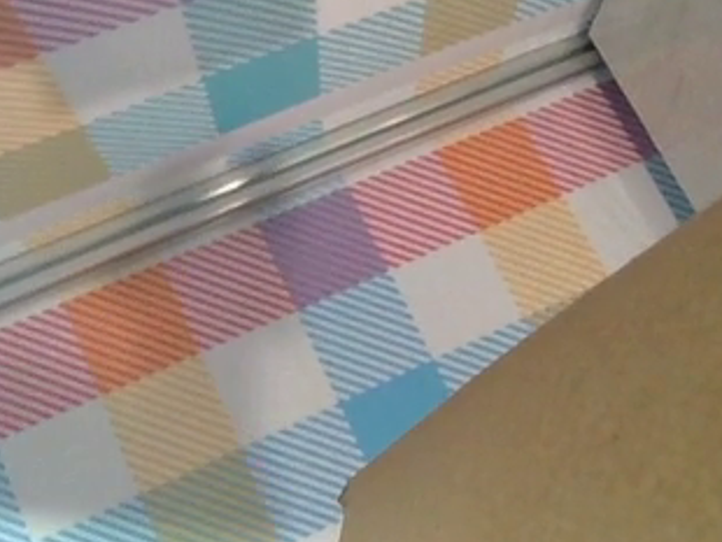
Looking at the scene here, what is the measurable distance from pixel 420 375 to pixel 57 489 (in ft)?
0.997

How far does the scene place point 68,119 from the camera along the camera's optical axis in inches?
24.68

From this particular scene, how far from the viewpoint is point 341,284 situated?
794 mm

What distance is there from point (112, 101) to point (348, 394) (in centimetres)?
30.0

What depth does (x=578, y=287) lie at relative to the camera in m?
0.798

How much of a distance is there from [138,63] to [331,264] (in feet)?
0.863

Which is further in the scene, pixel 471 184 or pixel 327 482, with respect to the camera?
pixel 471 184

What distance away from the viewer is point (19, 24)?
20.53 inches

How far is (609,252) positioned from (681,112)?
147mm

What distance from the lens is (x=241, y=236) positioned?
806 mm

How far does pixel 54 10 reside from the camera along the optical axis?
523 millimetres

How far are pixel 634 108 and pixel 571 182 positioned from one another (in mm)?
89

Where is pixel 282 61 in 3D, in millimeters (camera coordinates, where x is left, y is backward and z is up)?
(55, -673, 152)

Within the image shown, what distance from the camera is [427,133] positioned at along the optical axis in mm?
832

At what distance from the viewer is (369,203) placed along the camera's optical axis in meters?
0.818

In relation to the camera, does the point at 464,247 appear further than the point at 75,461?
Yes

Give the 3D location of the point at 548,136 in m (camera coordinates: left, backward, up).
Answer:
(-0.175, -0.843, 0.125)

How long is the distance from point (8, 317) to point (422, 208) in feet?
1.186

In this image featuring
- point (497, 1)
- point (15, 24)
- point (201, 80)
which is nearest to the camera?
point (15, 24)

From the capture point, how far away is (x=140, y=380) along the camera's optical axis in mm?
767

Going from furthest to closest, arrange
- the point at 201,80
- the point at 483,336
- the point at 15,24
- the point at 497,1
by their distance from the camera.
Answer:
1. the point at 483,336
2. the point at 497,1
3. the point at 201,80
4. the point at 15,24

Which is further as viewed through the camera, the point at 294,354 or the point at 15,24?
the point at 294,354

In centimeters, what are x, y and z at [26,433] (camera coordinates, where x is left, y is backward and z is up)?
(26.6, -75.2, -13.1)
